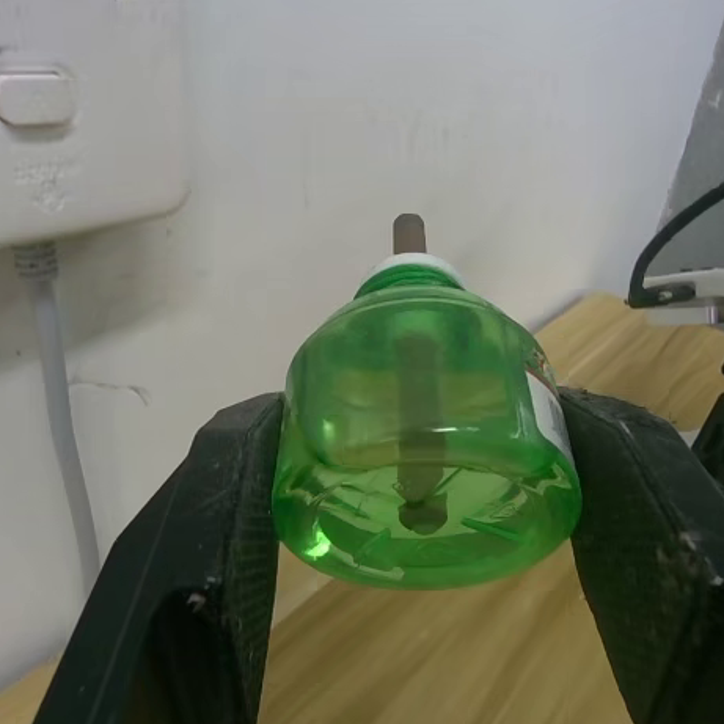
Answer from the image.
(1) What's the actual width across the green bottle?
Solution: Best guess: 3.9 cm.
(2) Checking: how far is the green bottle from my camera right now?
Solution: The green bottle sits about 7.6 cm away.
